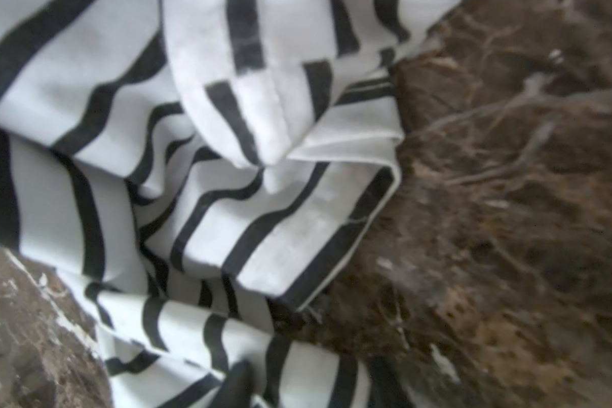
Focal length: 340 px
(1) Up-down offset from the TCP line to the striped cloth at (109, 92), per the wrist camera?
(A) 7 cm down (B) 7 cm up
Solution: (B) 7 cm up
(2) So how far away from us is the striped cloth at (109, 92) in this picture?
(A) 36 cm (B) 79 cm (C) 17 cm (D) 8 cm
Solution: (D) 8 cm
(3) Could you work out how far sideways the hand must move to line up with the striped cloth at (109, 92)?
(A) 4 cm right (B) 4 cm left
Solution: (B) 4 cm left
